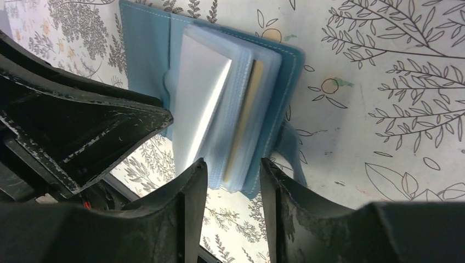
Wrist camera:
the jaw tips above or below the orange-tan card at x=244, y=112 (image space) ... below
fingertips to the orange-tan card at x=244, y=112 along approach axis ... 1.5 cm
